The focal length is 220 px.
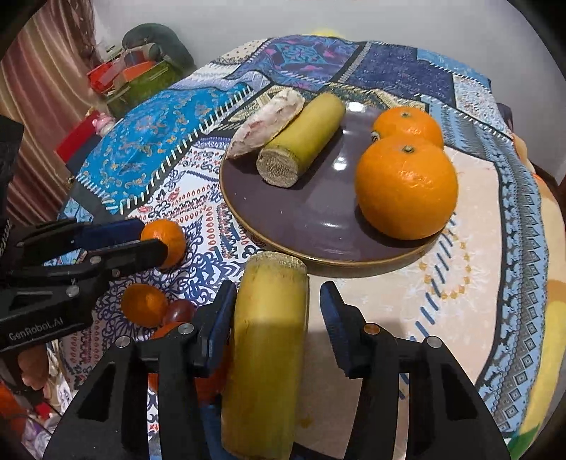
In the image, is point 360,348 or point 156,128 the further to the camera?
point 156,128

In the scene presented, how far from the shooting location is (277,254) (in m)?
0.11

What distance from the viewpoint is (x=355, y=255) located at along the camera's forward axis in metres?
0.12

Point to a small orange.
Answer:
(166, 242)

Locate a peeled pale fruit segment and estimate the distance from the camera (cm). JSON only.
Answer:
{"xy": [265, 120], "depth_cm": 14.4}

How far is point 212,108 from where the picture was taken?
24.6 cm

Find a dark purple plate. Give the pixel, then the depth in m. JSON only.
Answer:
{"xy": [311, 219], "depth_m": 0.147}

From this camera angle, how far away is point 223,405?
0.08 m

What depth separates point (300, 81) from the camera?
0.29 meters

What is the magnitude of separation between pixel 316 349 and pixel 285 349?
0.106ft

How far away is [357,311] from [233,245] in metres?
0.10

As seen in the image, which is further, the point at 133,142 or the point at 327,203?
the point at 133,142

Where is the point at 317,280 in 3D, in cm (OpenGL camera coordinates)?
(2.5, -2.8, -13.0)

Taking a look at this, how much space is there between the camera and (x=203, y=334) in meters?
0.07

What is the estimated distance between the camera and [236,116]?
0.25 m

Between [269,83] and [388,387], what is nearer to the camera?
[388,387]

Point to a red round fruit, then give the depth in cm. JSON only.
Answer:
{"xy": [180, 309], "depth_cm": 12.1}

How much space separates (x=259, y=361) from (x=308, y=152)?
0.457 feet

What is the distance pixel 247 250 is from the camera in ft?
0.49

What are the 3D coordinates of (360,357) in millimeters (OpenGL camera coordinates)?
(30, -43, -64)

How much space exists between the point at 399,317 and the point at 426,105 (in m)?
0.30
